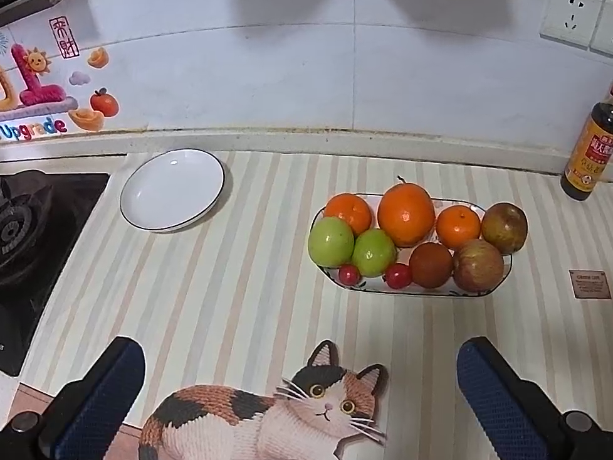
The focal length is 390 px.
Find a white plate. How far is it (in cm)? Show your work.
Location: (175, 187)
Edge pixels: (123, 215), (222, 165)
Apparent span = √((222 - 123)² + (215 - 165)²) = 111 px
True span ≈ 17.8 cm
Distance = focal length × true span / apparent span = 390 × 17.8 / 111 = 62.5 cm
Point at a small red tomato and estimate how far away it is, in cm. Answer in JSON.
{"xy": [398, 277], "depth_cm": 44.6}
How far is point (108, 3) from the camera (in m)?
0.454
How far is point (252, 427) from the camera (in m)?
0.381
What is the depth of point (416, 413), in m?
0.377
